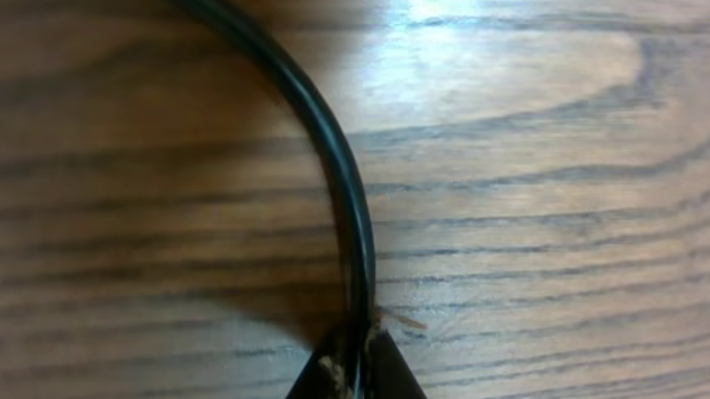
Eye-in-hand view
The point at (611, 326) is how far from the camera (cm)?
10.5 cm.
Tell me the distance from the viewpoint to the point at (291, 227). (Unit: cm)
8.4 cm.
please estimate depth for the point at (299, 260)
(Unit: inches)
3.4 in.
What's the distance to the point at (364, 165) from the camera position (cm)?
8.1 cm.
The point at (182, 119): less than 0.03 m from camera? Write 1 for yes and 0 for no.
0
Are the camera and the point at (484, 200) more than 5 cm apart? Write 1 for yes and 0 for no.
1
